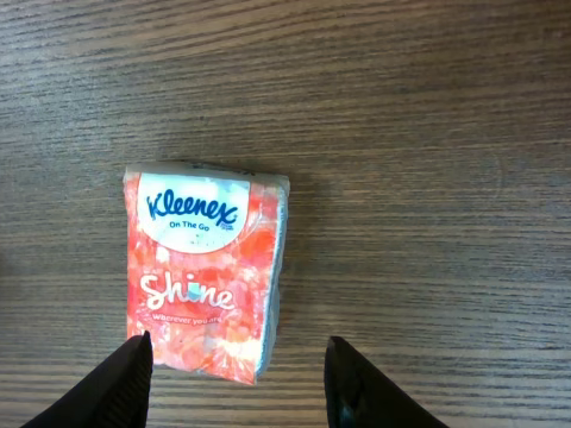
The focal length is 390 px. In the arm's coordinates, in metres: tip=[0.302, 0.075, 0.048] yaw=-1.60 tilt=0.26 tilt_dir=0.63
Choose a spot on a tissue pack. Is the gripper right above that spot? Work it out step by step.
Tissue pack: pixel (206, 272)
Where the gripper would land: (254, 295)
Offset right in the image ≈ -0.016 m
Offset up in the image ≈ 0.007 m
Image right, in the arm's axes = (cos(yaw), sin(yaw)) = (cos(-1.60), sin(-1.60)) = (-0.029, -1.000)
Image up, in the arm's axes = (-sin(yaw), cos(yaw)) = (1.000, -0.029)
Move = offset right × image right + offset up × image up = -0.016 × (-0.029, -1.000) + 0.007 × (1.000, -0.029) = (0.007, 0.016) m
Goal = tip + move = (0.302, 0.075) + (0.007, 0.016) = (0.309, 0.091) m
Length of the move = √(0.007² + 0.016²) = 0.017 m
Lined up (within 0.02 m)? 0.017 < 0.02, so yes
